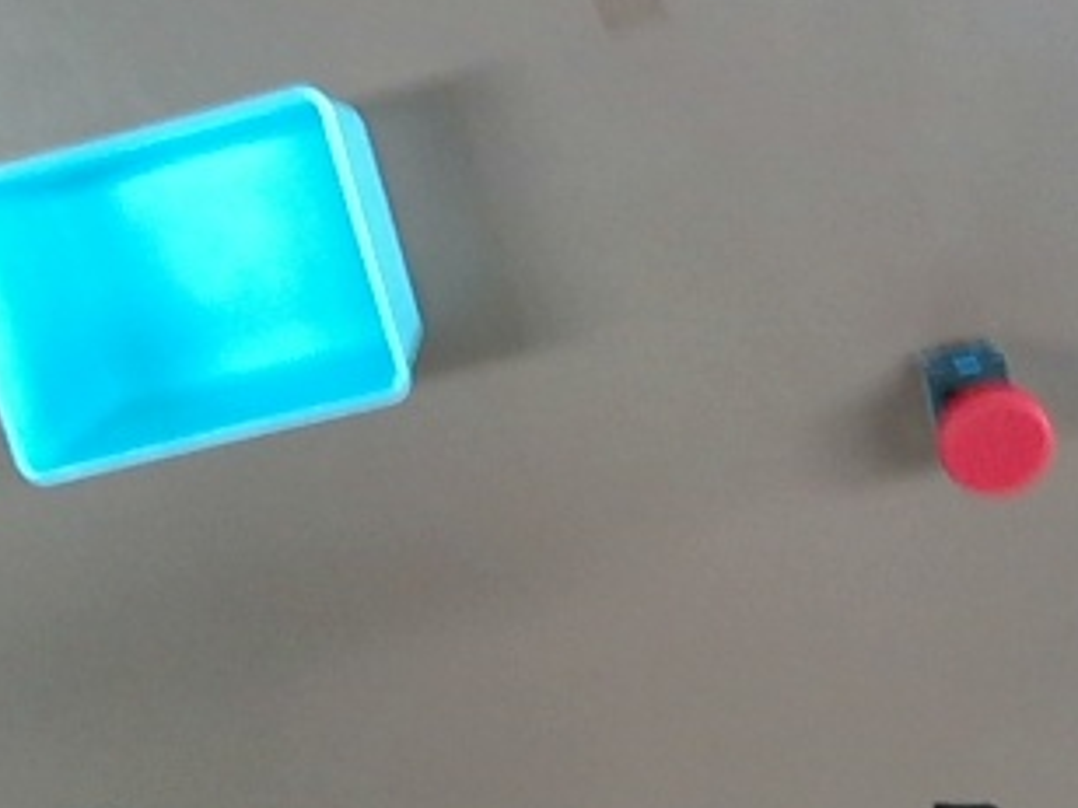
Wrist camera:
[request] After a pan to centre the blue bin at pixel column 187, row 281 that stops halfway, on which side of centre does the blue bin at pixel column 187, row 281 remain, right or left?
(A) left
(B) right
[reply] (A) left
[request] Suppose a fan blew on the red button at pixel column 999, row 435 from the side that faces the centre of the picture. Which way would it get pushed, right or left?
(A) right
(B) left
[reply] (A) right
